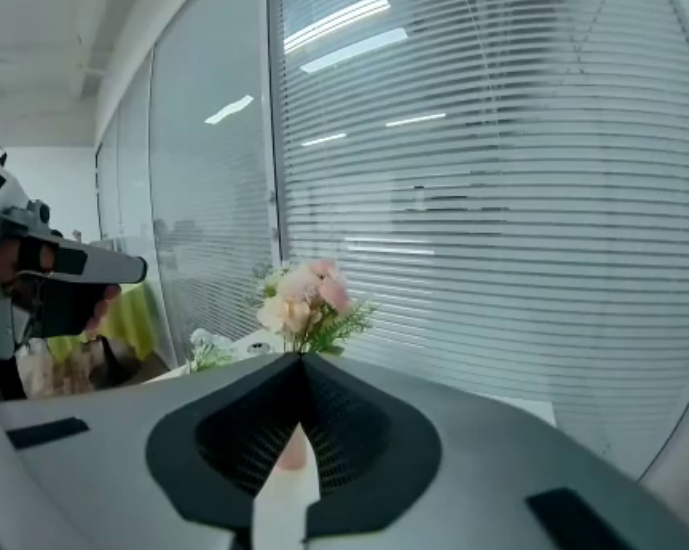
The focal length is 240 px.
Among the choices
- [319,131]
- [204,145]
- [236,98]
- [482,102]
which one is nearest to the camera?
[482,102]

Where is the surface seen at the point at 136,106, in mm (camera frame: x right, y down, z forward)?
(-1454, -1167, 1051)

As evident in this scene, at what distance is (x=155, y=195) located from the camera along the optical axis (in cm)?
105.5

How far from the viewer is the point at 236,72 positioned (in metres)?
0.570

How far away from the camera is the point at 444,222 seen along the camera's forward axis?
1.479 feet

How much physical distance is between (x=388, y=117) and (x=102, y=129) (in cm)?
369.0

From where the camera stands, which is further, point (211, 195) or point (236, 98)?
point (211, 195)

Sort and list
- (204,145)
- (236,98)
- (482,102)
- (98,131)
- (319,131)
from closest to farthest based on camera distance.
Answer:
(482,102)
(319,131)
(236,98)
(204,145)
(98,131)

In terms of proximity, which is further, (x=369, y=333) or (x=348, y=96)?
(x=369, y=333)

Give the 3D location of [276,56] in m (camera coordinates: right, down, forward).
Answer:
(-0.176, -0.619, 0.497)

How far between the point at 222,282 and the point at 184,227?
36.4 cm

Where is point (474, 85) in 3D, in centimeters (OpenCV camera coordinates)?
(25.7, -33.9, 34.5)

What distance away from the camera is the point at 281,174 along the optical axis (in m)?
0.601

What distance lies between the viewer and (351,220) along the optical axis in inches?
21.45

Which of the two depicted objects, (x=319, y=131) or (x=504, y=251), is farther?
(x=319, y=131)

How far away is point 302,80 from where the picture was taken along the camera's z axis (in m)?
0.494

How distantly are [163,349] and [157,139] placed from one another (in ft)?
5.008

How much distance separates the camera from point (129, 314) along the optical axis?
1.281 meters

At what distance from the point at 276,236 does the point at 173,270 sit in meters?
0.876

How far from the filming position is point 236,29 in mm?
521

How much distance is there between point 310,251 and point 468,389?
502 mm

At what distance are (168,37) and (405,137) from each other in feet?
5.050

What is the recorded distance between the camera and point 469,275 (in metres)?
0.454
